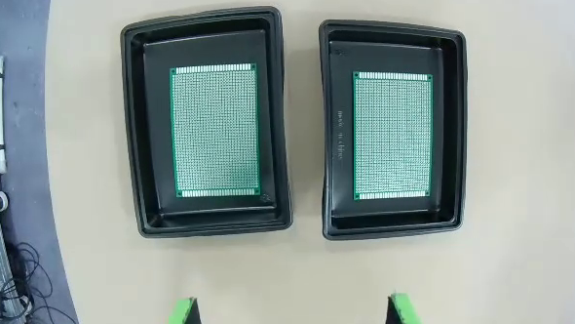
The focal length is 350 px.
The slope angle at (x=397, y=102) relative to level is 0 degrees.
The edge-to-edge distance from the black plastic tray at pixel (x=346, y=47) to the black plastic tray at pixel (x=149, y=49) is 2.9 centimeters.
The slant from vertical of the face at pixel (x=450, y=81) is 4 degrees.
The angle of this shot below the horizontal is 82 degrees.
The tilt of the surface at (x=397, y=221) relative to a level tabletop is 76 degrees.
